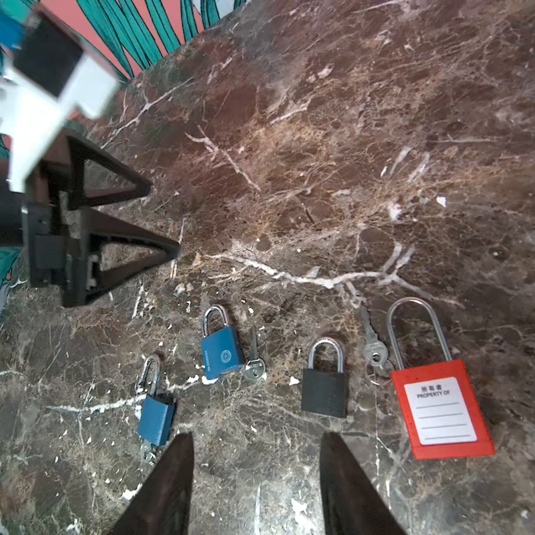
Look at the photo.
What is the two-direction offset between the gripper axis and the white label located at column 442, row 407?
Right by 10.6 cm, then down by 4.7 cm

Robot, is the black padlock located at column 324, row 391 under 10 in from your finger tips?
Yes

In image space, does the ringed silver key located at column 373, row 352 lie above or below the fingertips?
Above

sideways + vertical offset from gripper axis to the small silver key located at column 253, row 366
Right by 0.3 cm, then down by 9.2 cm

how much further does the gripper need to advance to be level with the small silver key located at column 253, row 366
13.7 cm

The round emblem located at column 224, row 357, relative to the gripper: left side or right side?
Left

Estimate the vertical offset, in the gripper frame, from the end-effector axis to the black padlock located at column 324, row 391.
Down by 7.5 cm

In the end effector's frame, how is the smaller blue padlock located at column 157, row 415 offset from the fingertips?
Left by 9.0 cm, then down by 15.2 cm, then forward by 14.0 cm

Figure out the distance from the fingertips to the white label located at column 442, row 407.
12.8 cm

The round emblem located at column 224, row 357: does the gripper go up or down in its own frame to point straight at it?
Down

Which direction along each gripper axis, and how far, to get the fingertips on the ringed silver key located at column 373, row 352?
Right by 8.5 cm, then down by 5.1 cm, then forward by 10.2 cm

